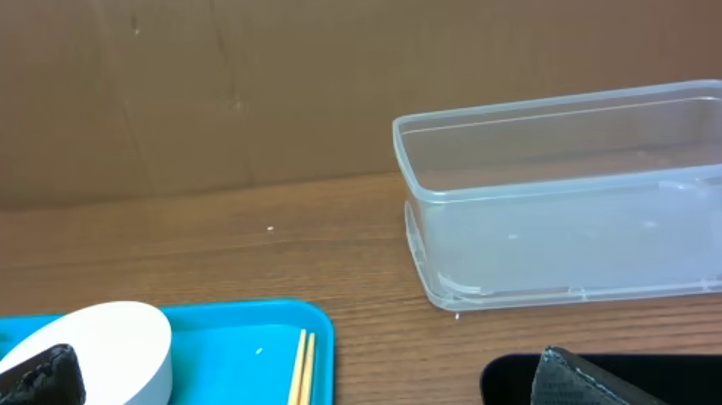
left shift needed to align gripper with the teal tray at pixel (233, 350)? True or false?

true

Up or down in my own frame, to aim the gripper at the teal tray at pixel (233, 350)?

down

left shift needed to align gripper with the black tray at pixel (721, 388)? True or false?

false

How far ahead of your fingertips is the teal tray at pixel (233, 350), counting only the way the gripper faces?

210 millimetres

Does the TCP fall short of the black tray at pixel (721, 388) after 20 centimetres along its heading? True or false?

false

